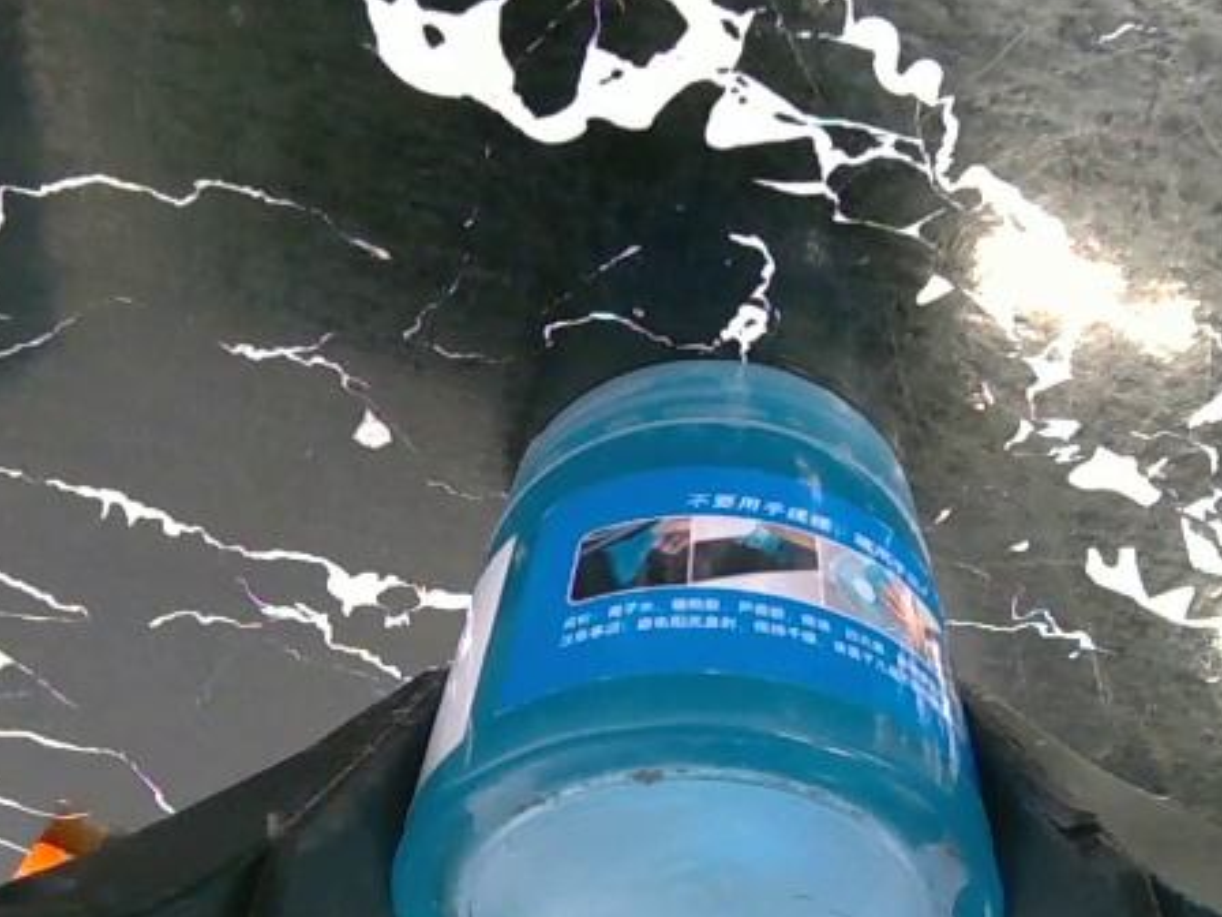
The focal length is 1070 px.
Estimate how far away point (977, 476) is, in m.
0.160
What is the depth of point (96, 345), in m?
0.150
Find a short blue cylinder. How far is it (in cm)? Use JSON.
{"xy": [699, 850], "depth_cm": 10.0}
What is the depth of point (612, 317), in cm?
14.6
